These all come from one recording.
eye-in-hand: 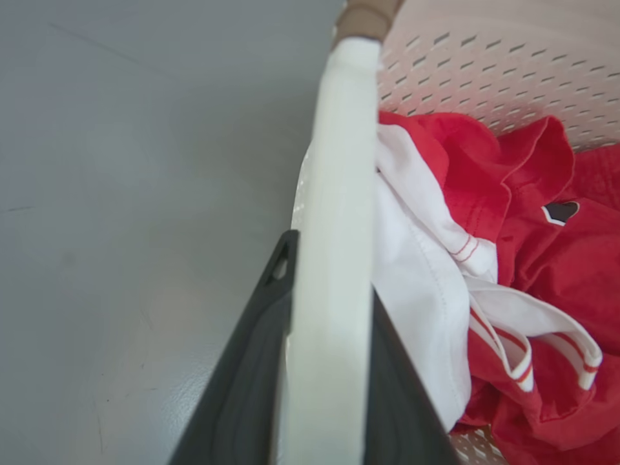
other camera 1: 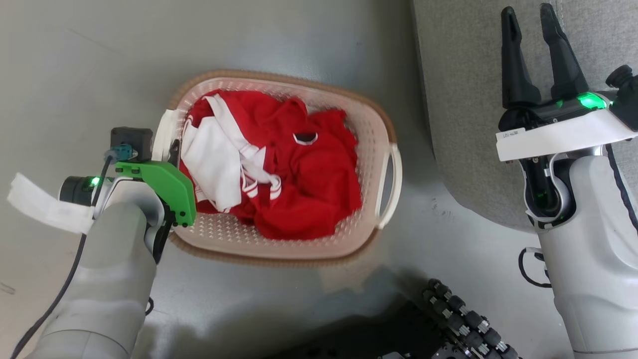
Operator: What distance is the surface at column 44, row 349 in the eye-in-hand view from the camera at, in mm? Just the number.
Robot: 172
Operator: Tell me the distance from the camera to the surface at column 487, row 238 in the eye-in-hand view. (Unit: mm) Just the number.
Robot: 152
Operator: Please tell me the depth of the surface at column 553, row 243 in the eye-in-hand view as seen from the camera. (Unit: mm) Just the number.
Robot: 170
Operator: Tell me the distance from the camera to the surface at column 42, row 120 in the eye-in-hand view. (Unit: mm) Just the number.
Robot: 167
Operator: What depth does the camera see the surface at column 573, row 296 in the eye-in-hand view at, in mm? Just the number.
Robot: 164
